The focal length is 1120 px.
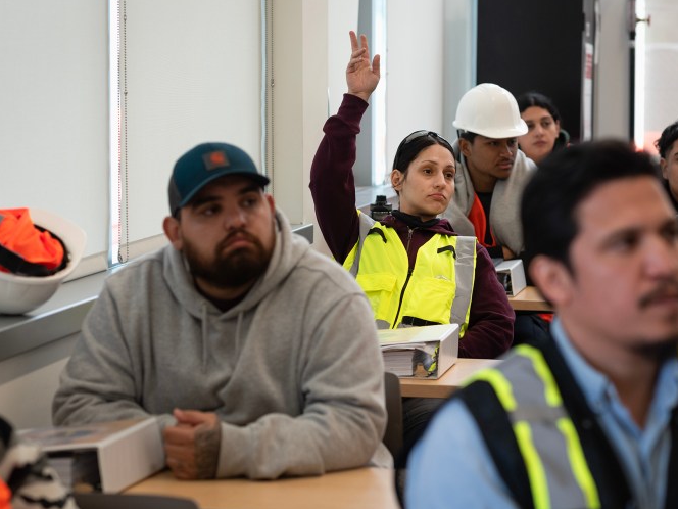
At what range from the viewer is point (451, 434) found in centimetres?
148

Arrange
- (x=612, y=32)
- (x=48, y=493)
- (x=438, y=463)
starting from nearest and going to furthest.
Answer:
(x=438, y=463)
(x=48, y=493)
(x=612, y=32)

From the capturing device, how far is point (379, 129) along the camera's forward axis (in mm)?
7104

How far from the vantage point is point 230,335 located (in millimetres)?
2564

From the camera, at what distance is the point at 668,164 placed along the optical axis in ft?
16.4

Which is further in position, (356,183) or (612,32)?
(612,32)

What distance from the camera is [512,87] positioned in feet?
27.8

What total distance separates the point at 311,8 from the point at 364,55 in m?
1.32

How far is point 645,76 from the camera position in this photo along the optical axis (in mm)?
10145

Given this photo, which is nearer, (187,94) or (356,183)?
(187,94)

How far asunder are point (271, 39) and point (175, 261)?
2.63 m

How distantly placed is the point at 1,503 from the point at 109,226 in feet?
6.19

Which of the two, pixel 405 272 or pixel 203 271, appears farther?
pixel 405 272

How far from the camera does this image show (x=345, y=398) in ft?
7.89

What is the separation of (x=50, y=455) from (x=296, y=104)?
3.17 m

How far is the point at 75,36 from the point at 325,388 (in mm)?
1453

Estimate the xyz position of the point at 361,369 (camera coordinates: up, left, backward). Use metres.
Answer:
(-0.25, -0.05, -2.44)

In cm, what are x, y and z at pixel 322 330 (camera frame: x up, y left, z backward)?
(-17, 4, -249)

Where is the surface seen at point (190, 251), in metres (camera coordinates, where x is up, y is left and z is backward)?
(0.01, 0.34, -2.57)

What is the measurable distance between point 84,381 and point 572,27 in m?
6.58

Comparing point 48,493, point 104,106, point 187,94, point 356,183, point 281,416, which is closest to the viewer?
point 48,493

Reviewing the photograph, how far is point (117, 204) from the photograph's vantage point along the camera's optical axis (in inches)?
142

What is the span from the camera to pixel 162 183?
394 centimetres
